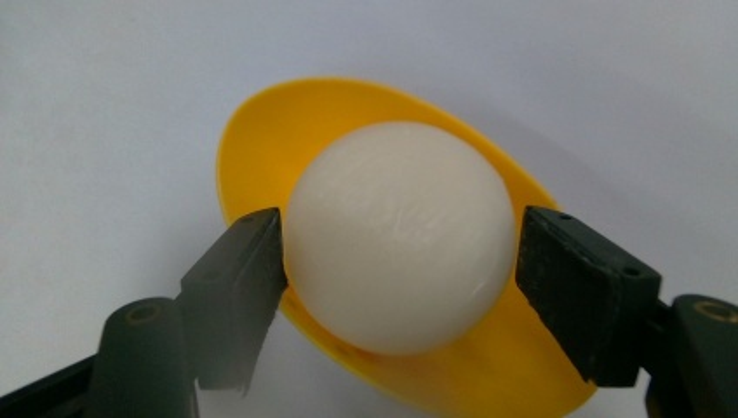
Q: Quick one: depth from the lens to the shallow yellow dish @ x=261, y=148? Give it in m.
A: 0.134 m.
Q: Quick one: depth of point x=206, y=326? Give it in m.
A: 0.067 m.
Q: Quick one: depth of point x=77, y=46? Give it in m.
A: 0.214 m.
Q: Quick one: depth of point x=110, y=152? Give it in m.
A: 0.196 m.
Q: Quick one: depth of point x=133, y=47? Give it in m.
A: 0.208 m.
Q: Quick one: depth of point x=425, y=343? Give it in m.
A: 0.101 m.
